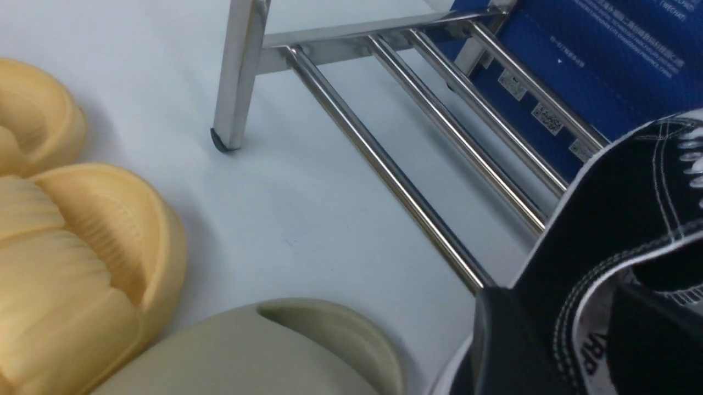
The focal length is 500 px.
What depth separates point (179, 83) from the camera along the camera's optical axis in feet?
1.086

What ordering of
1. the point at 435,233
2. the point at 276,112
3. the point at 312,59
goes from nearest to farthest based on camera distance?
the point at 435,233, the point at 312,59, the point at 276,112

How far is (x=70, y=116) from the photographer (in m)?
0.260

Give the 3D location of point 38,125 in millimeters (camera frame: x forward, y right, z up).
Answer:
(253, -159, 39)

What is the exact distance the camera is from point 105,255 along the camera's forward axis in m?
0.221

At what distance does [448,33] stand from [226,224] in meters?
0.196

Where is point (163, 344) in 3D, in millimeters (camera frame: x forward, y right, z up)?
(192, -72, -55)

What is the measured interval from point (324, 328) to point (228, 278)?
5.7 cm

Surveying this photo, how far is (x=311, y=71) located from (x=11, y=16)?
0.216 m

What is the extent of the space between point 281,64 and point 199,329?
0.147 metres

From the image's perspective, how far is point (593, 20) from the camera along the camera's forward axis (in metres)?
0.326

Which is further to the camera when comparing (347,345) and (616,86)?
(616,86)

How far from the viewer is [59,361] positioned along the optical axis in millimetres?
173

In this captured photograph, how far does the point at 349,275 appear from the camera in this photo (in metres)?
0.278

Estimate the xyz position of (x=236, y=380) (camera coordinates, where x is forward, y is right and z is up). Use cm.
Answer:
(17.2, -3.9, -6.2)

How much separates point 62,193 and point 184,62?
5.79 inches

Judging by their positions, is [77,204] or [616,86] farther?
[616,86]

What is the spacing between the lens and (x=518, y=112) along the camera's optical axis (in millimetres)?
403

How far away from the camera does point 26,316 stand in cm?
16.9

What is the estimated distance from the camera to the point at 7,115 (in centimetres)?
25.0

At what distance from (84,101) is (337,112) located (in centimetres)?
15.9

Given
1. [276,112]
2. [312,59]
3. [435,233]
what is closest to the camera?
[435,233]

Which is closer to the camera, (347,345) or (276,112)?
(347,345)
